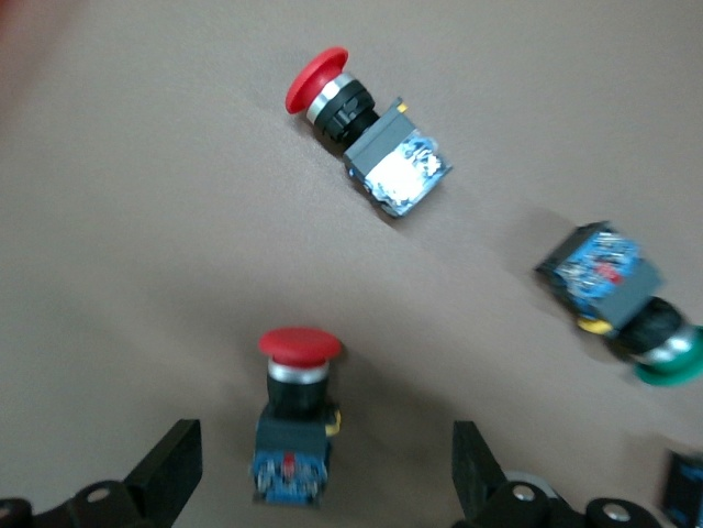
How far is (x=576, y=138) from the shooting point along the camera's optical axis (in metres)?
0.213

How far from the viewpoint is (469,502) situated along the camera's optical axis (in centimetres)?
12.7

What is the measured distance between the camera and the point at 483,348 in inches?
8.62

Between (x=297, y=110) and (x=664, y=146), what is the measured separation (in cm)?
18.3

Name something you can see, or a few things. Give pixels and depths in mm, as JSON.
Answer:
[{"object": "red button", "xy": [296, 425], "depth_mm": 196}]

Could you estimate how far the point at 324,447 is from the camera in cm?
19.7

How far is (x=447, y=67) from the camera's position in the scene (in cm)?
21.3

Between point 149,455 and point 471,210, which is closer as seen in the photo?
point 149,455

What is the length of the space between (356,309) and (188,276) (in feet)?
0.291

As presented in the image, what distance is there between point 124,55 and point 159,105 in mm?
31

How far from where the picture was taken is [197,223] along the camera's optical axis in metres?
0.219

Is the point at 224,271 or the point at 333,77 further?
the point at 224,271

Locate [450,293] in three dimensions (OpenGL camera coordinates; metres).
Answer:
(0.049, -0.012, -0.218)

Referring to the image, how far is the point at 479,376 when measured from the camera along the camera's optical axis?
22.0cm

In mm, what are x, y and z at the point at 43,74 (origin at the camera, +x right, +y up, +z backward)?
(-160, 100, -217)

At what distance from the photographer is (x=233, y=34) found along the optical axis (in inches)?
8.43

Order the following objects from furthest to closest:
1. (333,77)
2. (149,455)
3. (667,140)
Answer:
(667,140), (333,77), (149,455)

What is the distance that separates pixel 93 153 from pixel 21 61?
2.32 inches
